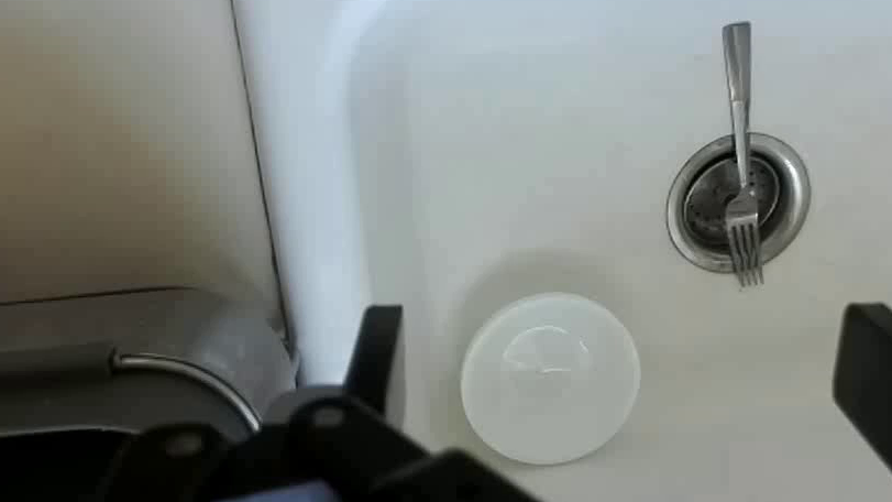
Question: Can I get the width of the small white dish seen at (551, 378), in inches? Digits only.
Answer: 5.6

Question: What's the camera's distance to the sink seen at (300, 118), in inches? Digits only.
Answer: 14.3

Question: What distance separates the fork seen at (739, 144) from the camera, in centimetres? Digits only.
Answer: 61.3

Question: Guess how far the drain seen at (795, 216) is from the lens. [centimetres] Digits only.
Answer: 63.8

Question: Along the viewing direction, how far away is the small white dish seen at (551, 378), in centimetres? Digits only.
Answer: 62.5

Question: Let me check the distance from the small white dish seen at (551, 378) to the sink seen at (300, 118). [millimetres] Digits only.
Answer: 337

